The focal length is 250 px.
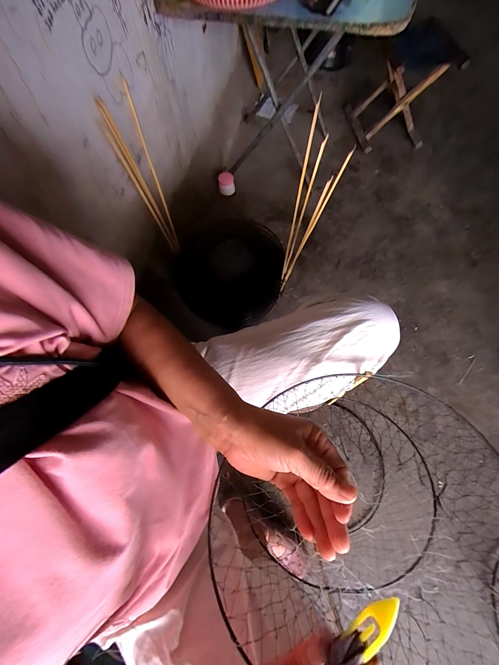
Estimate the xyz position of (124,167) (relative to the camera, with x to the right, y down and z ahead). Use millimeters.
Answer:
(-277, -365, 588)

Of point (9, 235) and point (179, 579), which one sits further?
point (179, 579)

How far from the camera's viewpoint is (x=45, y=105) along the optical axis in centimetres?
44.2

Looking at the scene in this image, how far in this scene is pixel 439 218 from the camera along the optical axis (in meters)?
0.973

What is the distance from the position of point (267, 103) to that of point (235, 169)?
1.533 feet

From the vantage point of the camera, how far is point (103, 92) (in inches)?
21.26

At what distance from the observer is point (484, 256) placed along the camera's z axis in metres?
0.906

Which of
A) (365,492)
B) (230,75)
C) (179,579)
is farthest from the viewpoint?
(230,75)

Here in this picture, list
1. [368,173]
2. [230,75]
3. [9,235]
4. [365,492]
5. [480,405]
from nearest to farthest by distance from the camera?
[9,235], [365,492], [480,405], [368,173], [230,75]

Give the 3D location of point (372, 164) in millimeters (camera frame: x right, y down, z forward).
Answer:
(530, -712, 1093)

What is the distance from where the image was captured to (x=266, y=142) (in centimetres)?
93.1

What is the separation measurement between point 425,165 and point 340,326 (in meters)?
1.258

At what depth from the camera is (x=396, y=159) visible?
1123 millimetres

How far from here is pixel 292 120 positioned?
1196 mm

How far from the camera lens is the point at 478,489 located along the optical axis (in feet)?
2.041

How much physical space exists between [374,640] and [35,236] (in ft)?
1.124

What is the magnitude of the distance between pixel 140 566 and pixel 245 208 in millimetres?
1066

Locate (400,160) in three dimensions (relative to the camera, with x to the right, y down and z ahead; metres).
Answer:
(0.670, -0.756, 1.124)

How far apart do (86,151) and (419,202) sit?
113.9 centimetres

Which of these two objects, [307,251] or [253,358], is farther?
[307,251]

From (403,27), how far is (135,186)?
67.9cm

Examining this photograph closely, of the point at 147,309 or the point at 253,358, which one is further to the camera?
the point at 253,358

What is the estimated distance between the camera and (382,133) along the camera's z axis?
1.139 meters
